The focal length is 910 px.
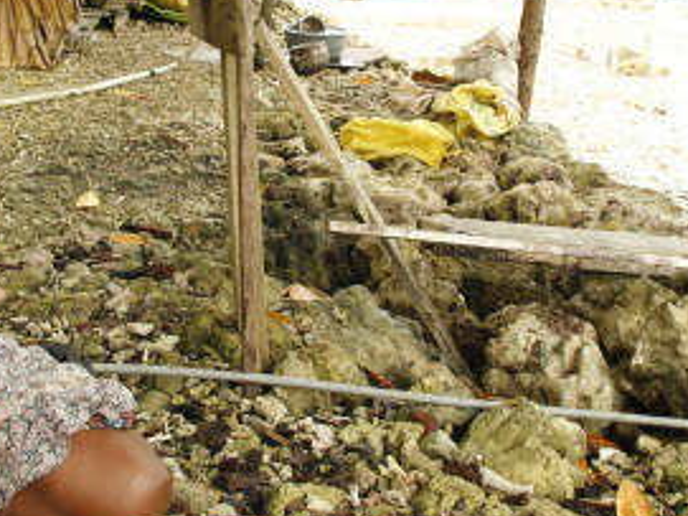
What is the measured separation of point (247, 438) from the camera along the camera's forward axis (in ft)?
7.84

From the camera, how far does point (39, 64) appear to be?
23.3 feet

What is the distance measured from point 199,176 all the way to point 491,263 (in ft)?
5.33

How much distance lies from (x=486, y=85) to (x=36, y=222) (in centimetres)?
331

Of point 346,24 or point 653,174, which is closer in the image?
point 653,174

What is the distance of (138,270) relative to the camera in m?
3.30

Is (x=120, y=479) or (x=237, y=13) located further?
(x=237, y=13)

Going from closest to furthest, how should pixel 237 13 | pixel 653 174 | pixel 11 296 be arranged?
pixel 237 13, pixel 11 296, pixel 653 174

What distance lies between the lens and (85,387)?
1.81 meters

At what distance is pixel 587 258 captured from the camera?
320 cm

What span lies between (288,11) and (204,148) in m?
6.67

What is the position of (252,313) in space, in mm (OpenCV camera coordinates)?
(-266, 149, 2620)

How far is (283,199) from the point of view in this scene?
420cm

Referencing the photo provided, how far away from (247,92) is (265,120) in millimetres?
2979

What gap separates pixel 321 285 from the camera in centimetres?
364

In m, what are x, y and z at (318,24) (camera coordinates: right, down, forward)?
(-0.25, -2.18, 8.25)

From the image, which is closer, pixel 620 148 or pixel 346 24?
pixel 620 148

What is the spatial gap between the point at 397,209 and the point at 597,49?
7.49m

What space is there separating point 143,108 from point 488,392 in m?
3.75

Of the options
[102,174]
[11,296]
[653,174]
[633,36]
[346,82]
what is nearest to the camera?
[11,296]

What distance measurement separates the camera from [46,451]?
1.72m

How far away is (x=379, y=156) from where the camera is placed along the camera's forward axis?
495 cm

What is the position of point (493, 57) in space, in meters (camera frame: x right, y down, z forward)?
(1.20, -1.64, 7.30)
